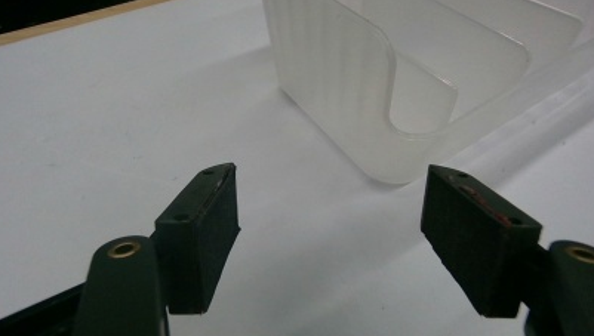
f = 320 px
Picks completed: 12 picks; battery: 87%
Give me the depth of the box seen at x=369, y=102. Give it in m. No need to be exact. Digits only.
0.15
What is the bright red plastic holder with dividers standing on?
It's translucent white, not red, and it's on a white surface.
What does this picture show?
A gripper's two dark jaws are open above a white surface, with a translucent white plastic rack with dividers just beyond them.
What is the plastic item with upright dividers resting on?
It is resting on a white surface.
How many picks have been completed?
12 picks have been completed.
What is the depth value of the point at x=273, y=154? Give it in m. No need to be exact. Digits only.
0.21
